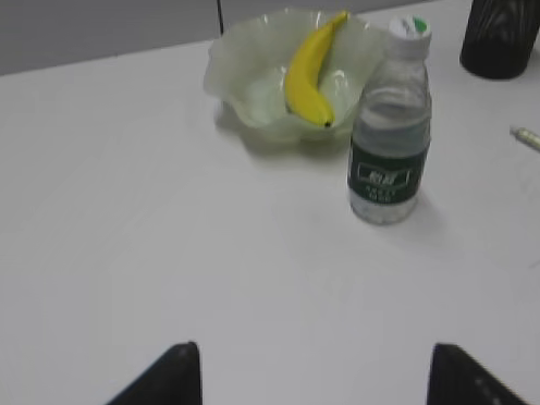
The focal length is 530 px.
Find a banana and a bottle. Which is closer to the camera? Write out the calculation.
Banana: pixel (306, 100), depth ≈ 52.6 cm
Bottle: pixel (391, 135), depth ≈ 40.7 cm
Comparison: 40.7 < 52.6
Answer: bottle
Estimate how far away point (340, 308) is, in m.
0.423
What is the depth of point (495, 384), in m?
0.097
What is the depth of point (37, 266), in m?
0.455
